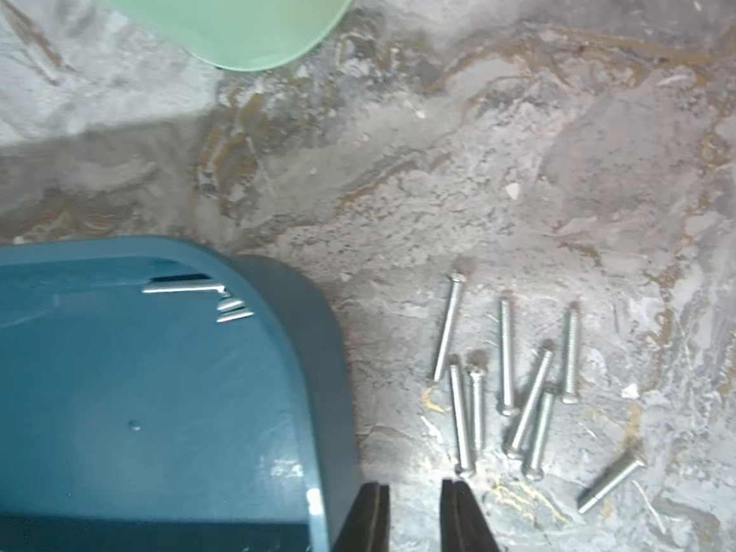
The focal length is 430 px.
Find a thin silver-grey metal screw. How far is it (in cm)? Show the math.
Pixel: (628, 462)
Edges: (578, 506), (642, 452)
Size in the image = sqrt((642 - 578)^2 + (506 - 452)^2) = 84 px
Actual size ≈ 3.3 cm
Distance from the camera = focal length * actual size / size in the image = 430 * 3.3 / 84 = 16.9 cm
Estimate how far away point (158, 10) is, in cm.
13.3
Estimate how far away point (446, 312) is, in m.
0.175
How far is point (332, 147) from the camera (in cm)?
18.0
